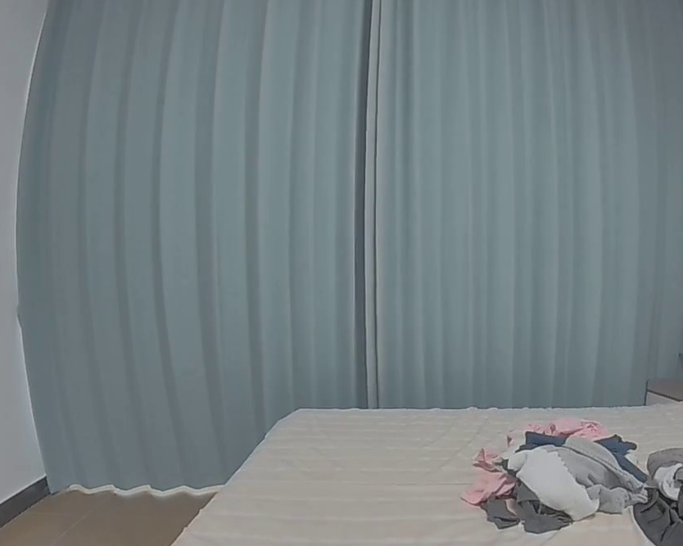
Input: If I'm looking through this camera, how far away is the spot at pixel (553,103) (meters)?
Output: approximately 1.741 m
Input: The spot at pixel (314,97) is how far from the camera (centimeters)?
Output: approximately 179.8 cm
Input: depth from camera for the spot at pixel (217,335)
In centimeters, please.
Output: approximately 177.0 cm
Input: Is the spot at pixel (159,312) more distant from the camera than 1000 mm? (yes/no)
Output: yes
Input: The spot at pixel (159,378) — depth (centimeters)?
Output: approximately 178.4 cm
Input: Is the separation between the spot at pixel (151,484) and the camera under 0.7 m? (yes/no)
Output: no
